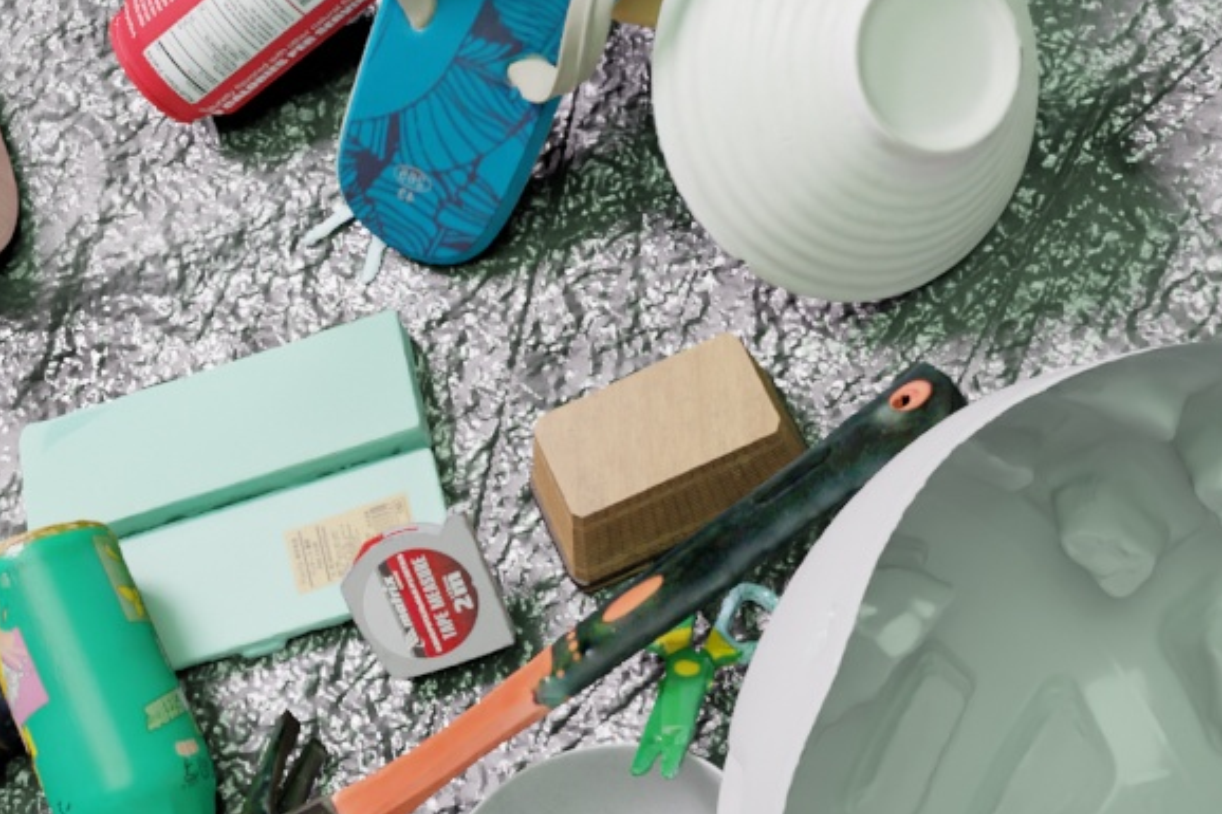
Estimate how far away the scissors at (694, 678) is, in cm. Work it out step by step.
Edges: (753, 582), (632, 775)
Real size across the line of sight: about 8.8 cm
Size in the image = sqrt((753 - 632)^2 + (775 - 582)^2) = 228 px
Focal length: about 1940 px
Depth = focal length * real size / size in the image = 1940 * 8.8 / 228 = 74.9 cm
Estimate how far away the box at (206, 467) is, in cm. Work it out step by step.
Edges: (29, 528), (426, 402)
Real size across the line of sight: about 18.3 cm
Size in the image = sqrt((426 - 29)^2 + (528 - 402)^2) = 417 px
Depth = focal length * real size / size in the image = 1940 * 18.3 / 417 = 85.1 cm
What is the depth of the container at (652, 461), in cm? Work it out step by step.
Edges: (545, 520), (782, 397)
Real size across the line of sight: about 10.9 cm
Size in the image = sqrt((782 - 545)^2 + (520 - 397)^2) = 267 px
Depth = focal length * real size / size in the image = 1940 * 10.9 / 267 = 79.2 cm
